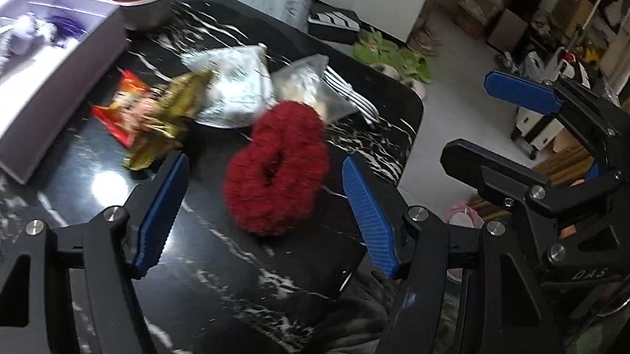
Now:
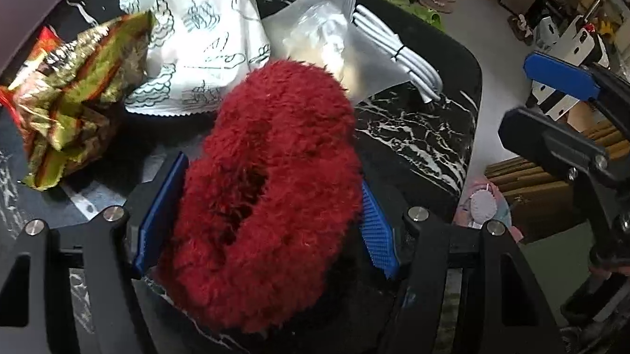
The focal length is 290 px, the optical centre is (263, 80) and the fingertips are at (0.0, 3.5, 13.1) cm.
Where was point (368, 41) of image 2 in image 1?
[331, 88]
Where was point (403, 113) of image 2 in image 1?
[355, 132]
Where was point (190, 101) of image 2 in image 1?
[232, 120]
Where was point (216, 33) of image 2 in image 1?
[245, 83]
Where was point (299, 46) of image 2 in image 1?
[291, 92]
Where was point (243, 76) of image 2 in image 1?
[260, 107]
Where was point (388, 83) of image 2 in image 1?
[344, 113]
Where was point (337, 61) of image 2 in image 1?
[312, 100]
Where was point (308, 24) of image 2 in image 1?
[296, 79]
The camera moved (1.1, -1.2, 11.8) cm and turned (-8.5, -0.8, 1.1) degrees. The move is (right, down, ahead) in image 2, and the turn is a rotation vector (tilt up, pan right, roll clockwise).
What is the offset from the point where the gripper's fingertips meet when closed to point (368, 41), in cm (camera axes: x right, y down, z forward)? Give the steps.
Same point in image 1: (331, 88)
Lens distortion: too large to triangulate
Depth by eye ≈ 15.1 cm
Right of the camera ≈ 5.8 cm
Down from the camera ≈ -2.2 cm
From the fingertips = (right, down, depth) - fingertips = (5.8, -2.2, 15.1) - (0.0, 3.5, 13.1) = (5.8, -5.7, 2.0) cm
Between the fingers? no
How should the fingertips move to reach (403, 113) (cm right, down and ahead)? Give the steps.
Same point in image 1: (355, 132)
Lens distortion: too large to triangulate
Depth by eye ≈ 16.7 cm
Right of the camera ≈ 8.9 cm
Down from the camera ≈ 2.1 cm
From the fingertips = (right, down, depth) - fingertips = (8.9, 2.1, 16.7) - (0.0, 3.5, 13.1) = (8.9, -1.4, 3.6) cm
Between the fingers? no
